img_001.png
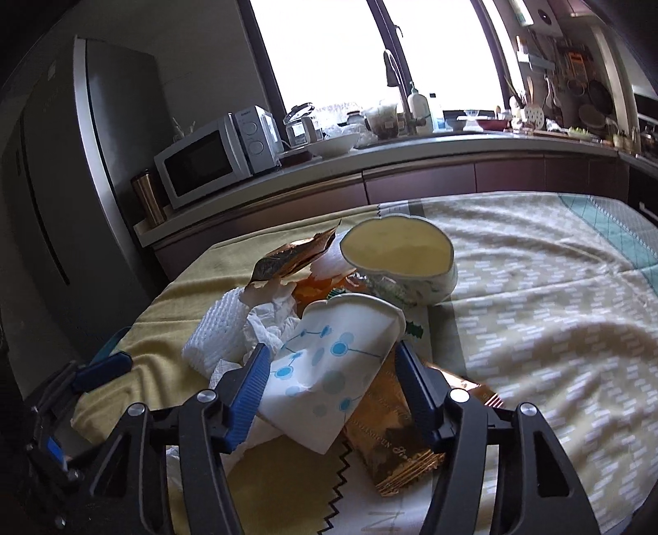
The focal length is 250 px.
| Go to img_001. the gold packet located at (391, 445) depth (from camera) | 11 cm. |
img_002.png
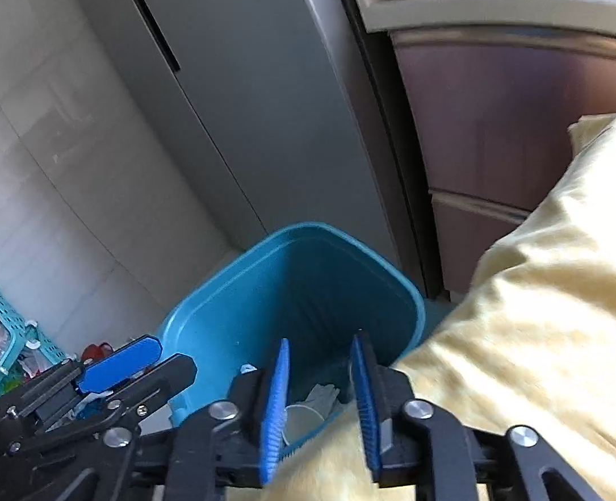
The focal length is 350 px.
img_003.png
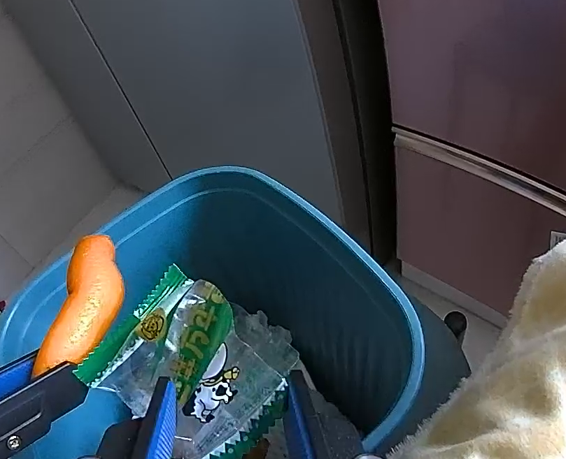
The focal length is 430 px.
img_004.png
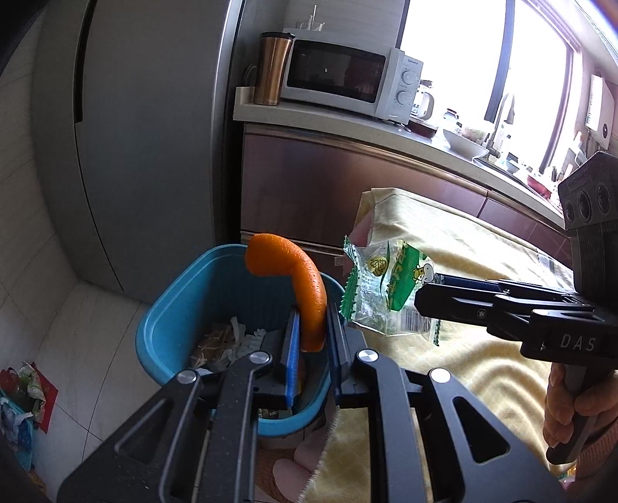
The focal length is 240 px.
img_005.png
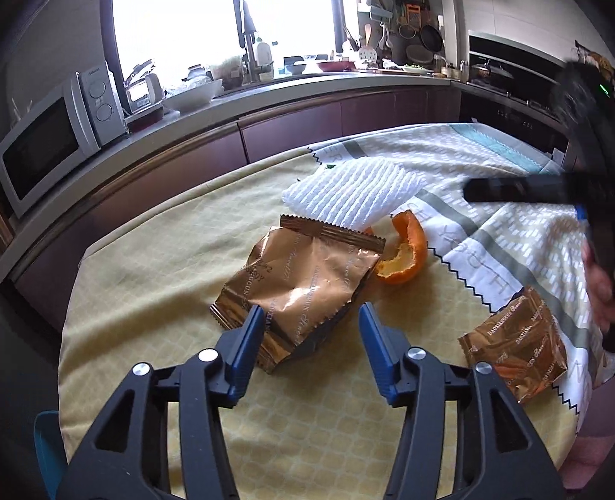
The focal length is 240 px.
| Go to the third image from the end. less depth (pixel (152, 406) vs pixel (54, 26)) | Pixel (152, 406). |
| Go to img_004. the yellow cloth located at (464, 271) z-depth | 26 cm. |
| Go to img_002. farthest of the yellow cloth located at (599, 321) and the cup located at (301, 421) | The cup. |
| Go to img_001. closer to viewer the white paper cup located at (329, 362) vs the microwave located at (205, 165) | The white paper cup. |
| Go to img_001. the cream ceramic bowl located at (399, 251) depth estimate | 17 cm. |
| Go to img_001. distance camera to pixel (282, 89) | 98 cm. |
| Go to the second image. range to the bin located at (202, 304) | 32 cm. |
